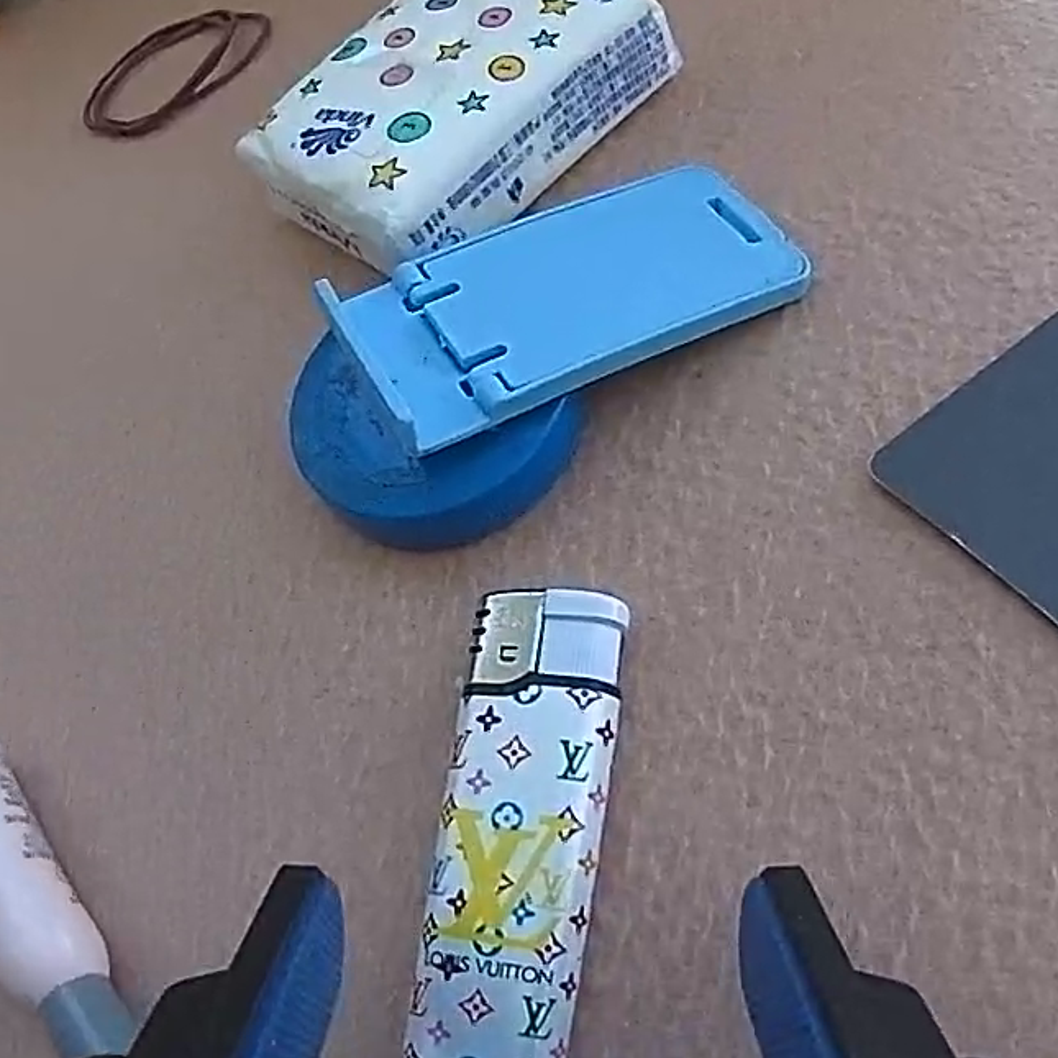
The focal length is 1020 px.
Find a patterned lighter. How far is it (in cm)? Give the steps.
Location: (517, 889)
Edge pixels: (432, 860), (594, 886)
Size in pixels = sqrt((594 - 432)^2 + (886 - 860)^2) = 164 px
Physical size: about 2.3 cm
Distance from the camera = focal length * physical size / size in pixels = 1020 * 2.3 / 164 = 14.3 cm
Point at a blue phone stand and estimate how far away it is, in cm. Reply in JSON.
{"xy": [484, 381], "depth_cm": 14.9}
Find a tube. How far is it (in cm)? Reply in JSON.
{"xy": [9, 873], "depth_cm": 15.5}
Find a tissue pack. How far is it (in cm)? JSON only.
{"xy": [468, 94], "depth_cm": 16.4}
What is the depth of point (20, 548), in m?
0.196
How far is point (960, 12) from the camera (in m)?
0.176
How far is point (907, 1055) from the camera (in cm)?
8.0
